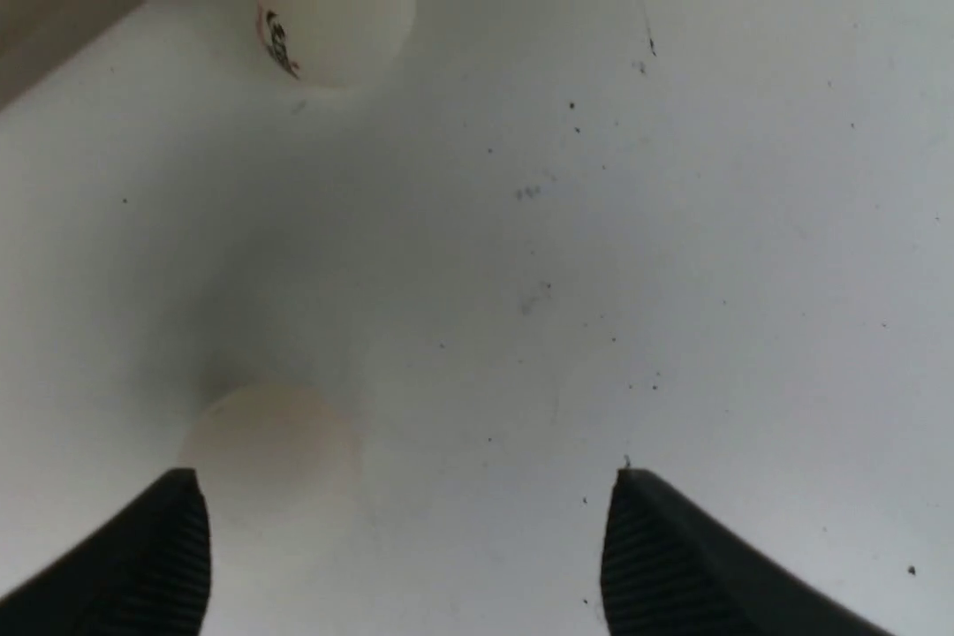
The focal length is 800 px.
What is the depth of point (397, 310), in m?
0.207
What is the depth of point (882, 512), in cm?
23.4
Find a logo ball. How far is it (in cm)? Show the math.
Location: (331, 34)
Opposite edges: (260, 46), (403, 46)
Size in the image = 403 − 260 = 143 px
True size ≈ 3.4 cm
Depth = focal length × true size ÷ size in the image = 800 × 3.4 ÷ 143 = 19.0 cm
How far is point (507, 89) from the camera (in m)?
0.225
